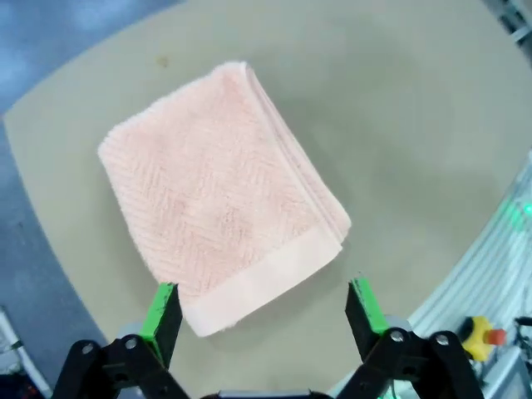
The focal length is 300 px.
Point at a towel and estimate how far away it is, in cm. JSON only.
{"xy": [221, 187], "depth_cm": 31.0}
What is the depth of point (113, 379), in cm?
8.7
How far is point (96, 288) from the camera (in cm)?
32.0
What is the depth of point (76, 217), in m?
0.33
